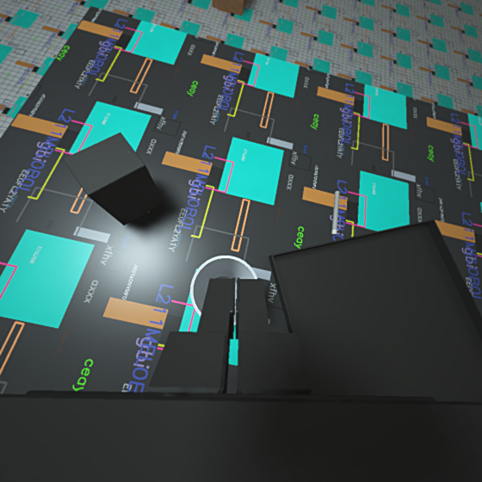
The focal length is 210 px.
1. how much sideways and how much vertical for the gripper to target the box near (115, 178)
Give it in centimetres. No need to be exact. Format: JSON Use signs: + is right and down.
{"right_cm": -14, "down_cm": -5}
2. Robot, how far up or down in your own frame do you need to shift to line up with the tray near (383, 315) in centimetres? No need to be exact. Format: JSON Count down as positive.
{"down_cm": 17}
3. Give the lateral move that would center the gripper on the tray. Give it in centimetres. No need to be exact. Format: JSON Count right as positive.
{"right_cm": 23}
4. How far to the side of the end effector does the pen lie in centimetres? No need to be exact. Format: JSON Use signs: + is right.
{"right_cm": 17}
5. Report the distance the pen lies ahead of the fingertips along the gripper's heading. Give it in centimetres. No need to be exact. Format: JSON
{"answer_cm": 26}
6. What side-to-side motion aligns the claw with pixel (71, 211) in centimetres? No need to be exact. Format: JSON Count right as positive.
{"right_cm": -26}
